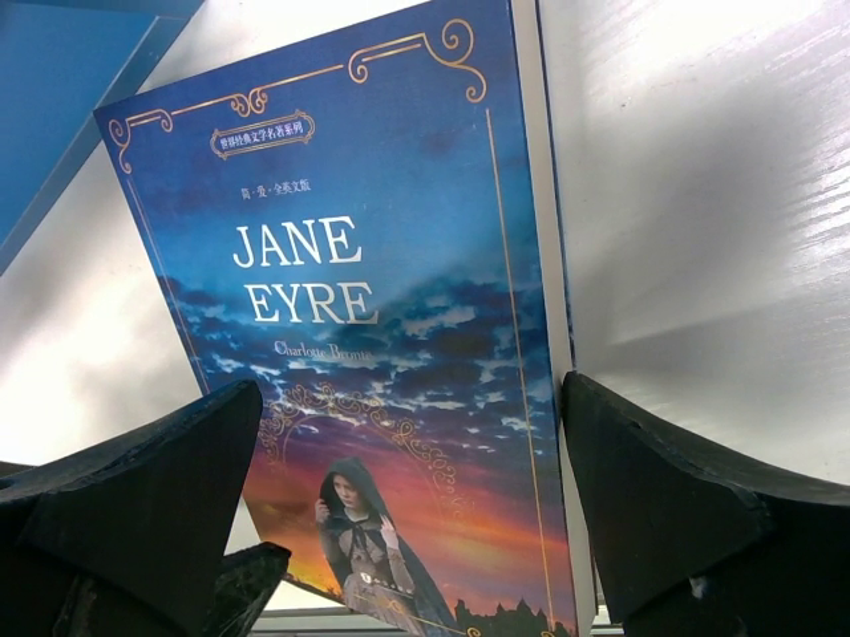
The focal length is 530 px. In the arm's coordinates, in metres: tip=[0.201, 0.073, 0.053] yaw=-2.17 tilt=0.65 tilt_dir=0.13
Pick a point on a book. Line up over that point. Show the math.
Book: at (328, 189)
Spot straight below the gripper: (414, 384)
Gap right in the picture ≈ -0.022 m
Gap up in the picture ≈ 0.054 m
Picture right, in the arm's axes = (cos(yaw), sin(yaw)) = (cos(-2.17), sin(-2.17)) = (-0.564, -0.826)
Picture up, in the arm's axes = (-sin(yaw), cos(yaw)) = (0.826, -0.564)
Move = gap right · picture right + gap up · picture up = -0.022 · (-0.564, -0.826) + 0.054 · (0.826, -0.564) = (0.057, -0.012) m
Target = tip + move = (0.201, 0.073) + (0.057, -0.012) = (0.258, 0.061) m
Distance to move = √(0.057² + (-0.012)²) = 0.058 m
Lined up already (within 0.02 m)? 0.058 ≥ 0.02, so no
